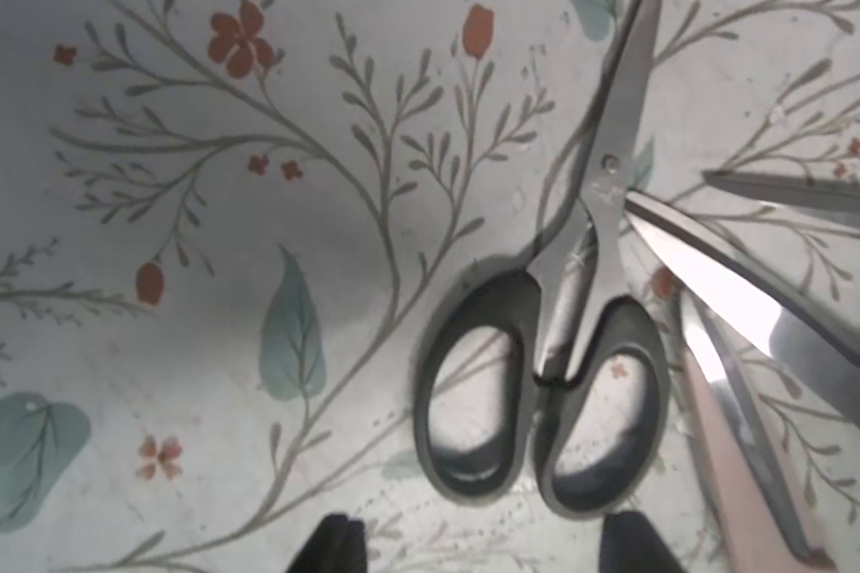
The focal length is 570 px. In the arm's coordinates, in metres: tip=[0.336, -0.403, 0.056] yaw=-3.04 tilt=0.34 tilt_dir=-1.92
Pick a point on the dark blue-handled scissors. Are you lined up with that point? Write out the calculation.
Dark blue-handled scissors: at (517, 301)
Spot straight below the gripper: (448, 418)
Error right in the image ≈ 0.015 m
Error up in the image ≈ 0.027 m
Image right, in the arm's axes = (cos(yaw), sin(yaw)) = (cos(-3.04), sin(-3.04)) = (-0.995, -0.101)
Image up, in the arm's axes = (-sin(yaw), cos(yaw)) = (0.101, -0.995)
Move = error right × image right + error up × image up = 0.015 × (-0.995, -0.101) + 0.027 × (0.101, -0.995) = (-0.012, -0.028) m
Goal = tip + move = (0.336, -0.403) + (-0.012, -0.028) = (0.324, -0.431) m
Distance to move = √((-0.012)² + (-0.028)²) = 0.030 m
Lined up (within 0.02 m)? 0.030 ≥ 0.02, so no
